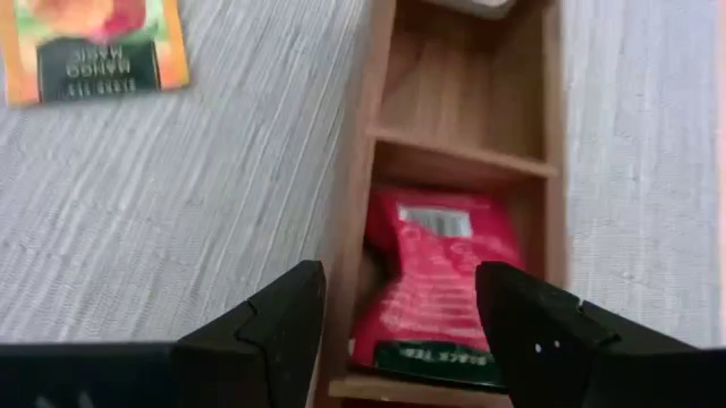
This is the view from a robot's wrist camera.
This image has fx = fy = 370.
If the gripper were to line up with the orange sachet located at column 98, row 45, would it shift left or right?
Left.
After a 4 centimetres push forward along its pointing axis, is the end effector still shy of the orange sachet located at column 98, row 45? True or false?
True
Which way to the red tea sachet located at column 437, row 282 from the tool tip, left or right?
Right, judging by the image.
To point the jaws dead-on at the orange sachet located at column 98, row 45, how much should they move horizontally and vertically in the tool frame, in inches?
Shift 4.9 inches left and 2.6 inches up.
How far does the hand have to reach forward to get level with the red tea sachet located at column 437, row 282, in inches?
Around 0.5 inches to go.
